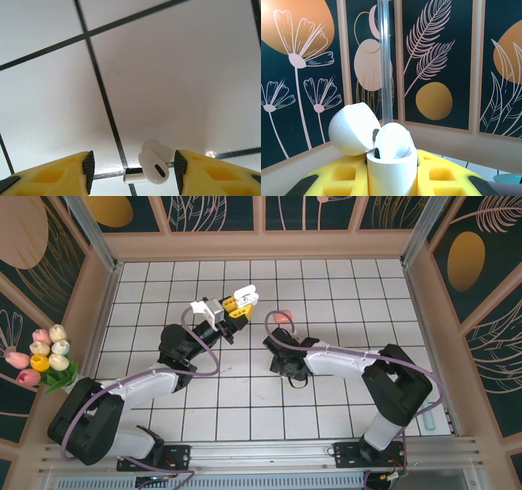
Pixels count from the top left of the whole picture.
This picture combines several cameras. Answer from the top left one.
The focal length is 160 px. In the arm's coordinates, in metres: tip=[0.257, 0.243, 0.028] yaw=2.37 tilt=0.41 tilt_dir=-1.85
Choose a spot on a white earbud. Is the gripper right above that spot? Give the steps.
White earbud: at (152, 166)
Going straight down, the gripper lands at: (139, 146)
Offset right in the image ≈ 0.009 m
Offset up in the image ≈ -0.012 m
Image right, in the arm's axes = (cos(yaw), sin(yaw)) = (cos(2.37), sin(2.37)) = (-0.717, 0.697)
Image up, in the arm's axes = (-sin(yaw), cos(yaw)) = (-0.697, -0.717)
Move = offset right · image right + offset up · image up = 0.009 · (-0.717, 0.697) + (-0.012) · (-0.697, -0.717) = (0.002, 0.015) m
Goal = tip + move = (0.257, 0.243) + (0.002, 0.015) = (0.259, 0.258) m
Distance to move = √(0.002² + 0.015²) = 0.015 m
Lined up (within 0.02 m)? 0.015 < 0.02, so yes
